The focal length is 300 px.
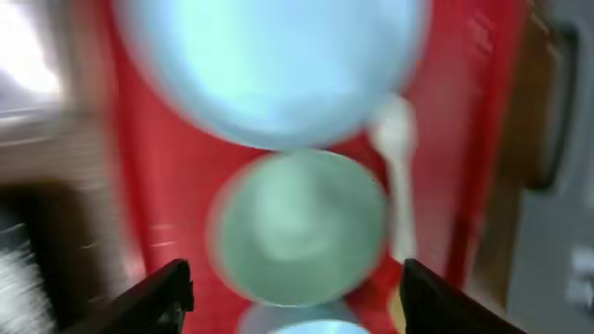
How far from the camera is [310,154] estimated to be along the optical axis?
224 millimetres

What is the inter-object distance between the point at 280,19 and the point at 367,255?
0.604 feet

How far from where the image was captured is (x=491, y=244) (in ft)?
1.036

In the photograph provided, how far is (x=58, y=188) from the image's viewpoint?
0.685ft

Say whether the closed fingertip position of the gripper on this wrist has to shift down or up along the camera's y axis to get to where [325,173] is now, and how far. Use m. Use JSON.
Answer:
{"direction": "up", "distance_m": 0.029}

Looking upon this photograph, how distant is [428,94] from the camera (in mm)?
249

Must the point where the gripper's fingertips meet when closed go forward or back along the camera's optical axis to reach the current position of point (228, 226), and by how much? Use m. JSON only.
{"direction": "forward", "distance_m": 0.119}

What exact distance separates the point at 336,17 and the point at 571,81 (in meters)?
0.216

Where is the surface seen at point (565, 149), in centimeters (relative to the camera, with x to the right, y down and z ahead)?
(23.8, -1.6, 26.5)

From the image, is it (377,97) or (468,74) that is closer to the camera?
(377,97)

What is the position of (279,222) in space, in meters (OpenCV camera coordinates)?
(-0.015, 0.045, 0.253)

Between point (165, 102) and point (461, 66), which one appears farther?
point (461, 66)

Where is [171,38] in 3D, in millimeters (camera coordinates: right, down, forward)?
(-81, -82, 190)

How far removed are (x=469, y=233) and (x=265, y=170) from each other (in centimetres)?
21.0

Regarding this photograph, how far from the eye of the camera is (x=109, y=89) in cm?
19.5

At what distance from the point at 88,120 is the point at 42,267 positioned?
116 mm

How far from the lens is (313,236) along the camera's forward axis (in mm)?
261

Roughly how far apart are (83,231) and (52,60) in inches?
4.69

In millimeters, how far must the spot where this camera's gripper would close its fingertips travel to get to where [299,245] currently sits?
169

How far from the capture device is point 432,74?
0.245 metres

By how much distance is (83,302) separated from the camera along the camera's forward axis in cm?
23.5

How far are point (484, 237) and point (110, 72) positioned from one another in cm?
36.1

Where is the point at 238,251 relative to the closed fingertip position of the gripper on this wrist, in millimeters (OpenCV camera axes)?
(-43, 29, 128)

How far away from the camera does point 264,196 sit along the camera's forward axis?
241mm
